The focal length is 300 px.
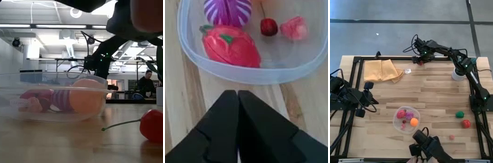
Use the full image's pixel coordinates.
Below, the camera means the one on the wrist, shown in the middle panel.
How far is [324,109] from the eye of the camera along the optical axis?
1.137 ft

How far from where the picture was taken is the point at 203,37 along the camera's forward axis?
1.131 ft

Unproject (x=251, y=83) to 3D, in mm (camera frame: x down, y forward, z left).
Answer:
(2, 354, -5)

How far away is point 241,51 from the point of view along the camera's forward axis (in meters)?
0.33

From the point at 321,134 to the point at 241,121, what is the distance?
269 millimetres

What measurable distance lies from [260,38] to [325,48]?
3.01 inches

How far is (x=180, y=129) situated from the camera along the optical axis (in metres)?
0.34

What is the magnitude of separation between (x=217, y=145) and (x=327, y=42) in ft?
1.07

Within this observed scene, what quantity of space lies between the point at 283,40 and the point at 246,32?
0.153ft

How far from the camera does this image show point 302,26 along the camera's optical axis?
0.36m

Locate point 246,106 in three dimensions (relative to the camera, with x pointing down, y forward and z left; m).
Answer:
(0.007, 0.092, 0.000)

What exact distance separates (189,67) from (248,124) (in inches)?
11.35

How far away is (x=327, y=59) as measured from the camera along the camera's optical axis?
0.36m

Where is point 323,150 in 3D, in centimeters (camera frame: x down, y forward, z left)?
(1.4, 6.8, -1.6)

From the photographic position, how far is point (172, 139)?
0.34 meters

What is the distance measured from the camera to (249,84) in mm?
355

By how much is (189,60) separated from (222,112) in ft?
0.95

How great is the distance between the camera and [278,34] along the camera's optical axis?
37.5cm
